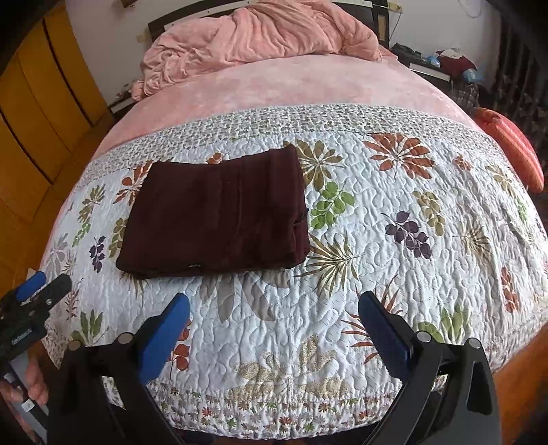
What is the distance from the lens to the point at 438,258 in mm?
247

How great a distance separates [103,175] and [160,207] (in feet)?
1.431

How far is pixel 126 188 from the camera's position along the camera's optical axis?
424 mm

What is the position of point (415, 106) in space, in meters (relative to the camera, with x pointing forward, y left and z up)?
(0.479, -0.467, 0.419)

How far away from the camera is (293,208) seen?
249 mm

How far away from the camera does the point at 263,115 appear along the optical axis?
19.19 inches

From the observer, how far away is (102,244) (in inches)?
13.67

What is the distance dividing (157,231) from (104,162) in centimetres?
56.3

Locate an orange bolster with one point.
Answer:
(514, 147)

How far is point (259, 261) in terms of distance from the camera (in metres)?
0.229

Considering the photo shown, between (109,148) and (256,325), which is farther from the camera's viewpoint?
(109,148)

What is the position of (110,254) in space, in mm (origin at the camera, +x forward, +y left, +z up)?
(330, 331, -44)

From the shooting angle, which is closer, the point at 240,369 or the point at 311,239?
the point at 240,369

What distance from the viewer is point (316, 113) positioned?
47.2 centimetres

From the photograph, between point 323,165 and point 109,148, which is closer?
point 323,165

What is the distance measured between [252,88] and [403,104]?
0.526 m

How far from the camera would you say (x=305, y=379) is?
0.666 ft

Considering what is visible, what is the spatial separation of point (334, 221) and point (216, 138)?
0.347 meters
